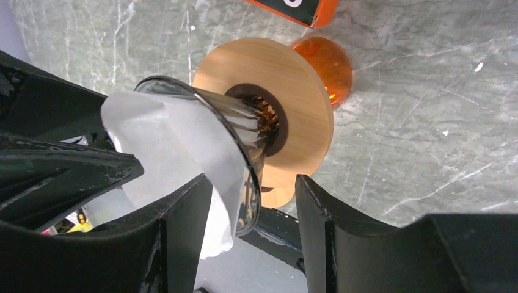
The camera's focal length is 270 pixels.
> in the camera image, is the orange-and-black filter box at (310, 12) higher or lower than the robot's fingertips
higher
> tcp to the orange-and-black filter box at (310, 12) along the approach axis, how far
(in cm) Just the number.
15.7
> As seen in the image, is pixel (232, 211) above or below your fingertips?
below
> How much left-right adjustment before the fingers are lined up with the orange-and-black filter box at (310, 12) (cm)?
right 4.6
